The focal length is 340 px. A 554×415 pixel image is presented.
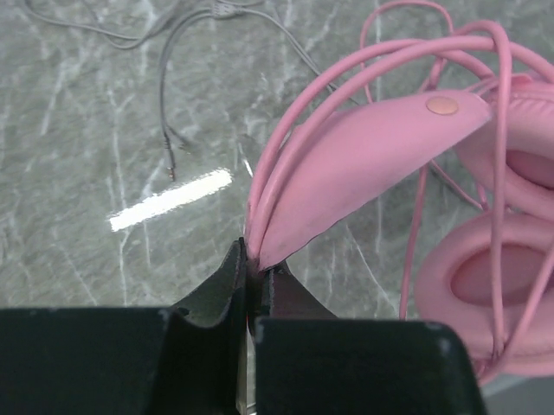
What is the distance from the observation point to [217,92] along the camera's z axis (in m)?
0.373

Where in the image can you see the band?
(363, 164)

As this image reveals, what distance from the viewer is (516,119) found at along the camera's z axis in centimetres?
14.9

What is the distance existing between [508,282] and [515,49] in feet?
0.418

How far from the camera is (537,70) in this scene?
0.463 feet

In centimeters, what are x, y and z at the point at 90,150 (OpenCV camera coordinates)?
(-20.4, -6.5, 37.0)

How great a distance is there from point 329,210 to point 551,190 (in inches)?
5.24

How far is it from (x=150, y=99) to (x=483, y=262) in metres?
0.348

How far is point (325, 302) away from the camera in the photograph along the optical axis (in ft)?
1.244

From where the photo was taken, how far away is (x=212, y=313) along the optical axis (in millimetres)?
72

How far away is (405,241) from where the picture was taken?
1.249 ft

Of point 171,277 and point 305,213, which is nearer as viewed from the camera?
point 305,213

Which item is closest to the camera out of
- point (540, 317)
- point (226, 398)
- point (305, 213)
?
point (226, 398)

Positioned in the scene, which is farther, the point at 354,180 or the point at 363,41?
the point at 363,41

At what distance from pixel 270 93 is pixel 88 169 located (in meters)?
0.217

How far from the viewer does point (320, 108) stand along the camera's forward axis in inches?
4.83

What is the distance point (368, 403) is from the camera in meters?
0.029

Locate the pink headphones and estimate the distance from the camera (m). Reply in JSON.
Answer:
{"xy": [485, 285], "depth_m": 0.198}

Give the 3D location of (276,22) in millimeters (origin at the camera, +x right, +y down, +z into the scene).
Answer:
(1, -206, 369)
